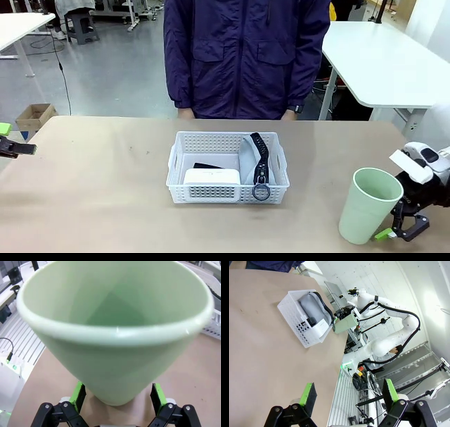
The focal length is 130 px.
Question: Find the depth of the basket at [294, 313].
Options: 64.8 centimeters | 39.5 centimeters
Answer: 39.5 centimeters

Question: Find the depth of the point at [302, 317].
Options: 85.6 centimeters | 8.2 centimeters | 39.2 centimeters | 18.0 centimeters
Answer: 39.2 centimeters

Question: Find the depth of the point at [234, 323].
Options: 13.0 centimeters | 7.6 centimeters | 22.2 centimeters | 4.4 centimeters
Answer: 22.2 centimeters

